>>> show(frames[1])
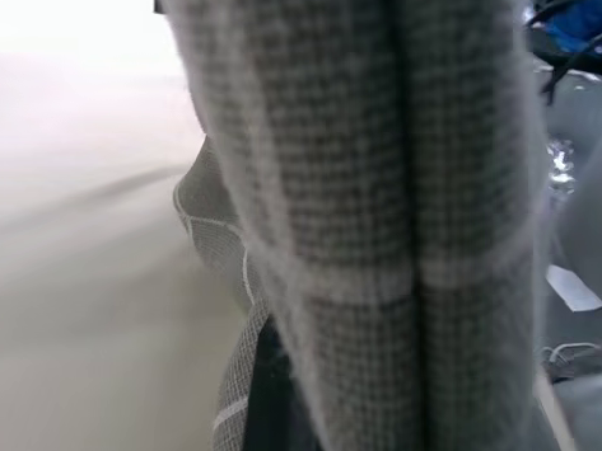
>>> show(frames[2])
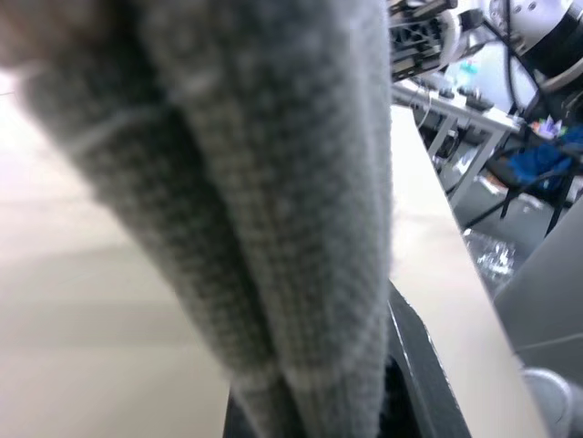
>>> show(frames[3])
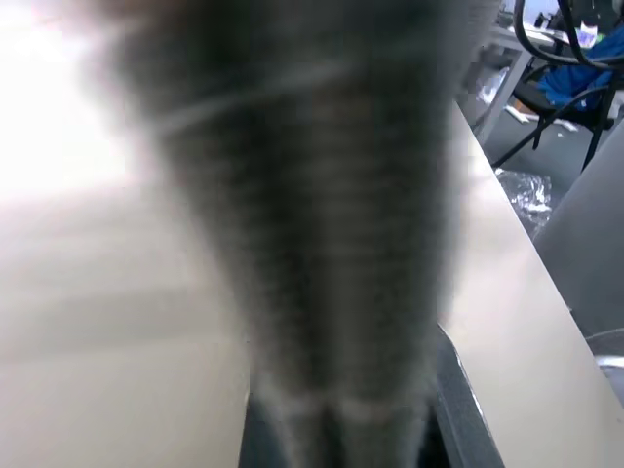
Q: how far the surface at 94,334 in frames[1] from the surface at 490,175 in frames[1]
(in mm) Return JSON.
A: {"value_mm": 162}
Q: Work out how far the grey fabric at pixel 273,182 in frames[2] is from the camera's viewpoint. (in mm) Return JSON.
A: {"value_mm": 55}
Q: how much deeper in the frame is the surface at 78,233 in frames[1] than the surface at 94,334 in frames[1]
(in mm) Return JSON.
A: {"value_mm": 35}
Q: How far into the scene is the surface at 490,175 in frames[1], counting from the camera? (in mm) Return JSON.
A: {"value_mm": 48}
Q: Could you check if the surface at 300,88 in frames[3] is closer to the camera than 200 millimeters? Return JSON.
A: {"value": true}
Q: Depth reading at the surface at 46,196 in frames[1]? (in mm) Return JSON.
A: {"value_mm": 228}
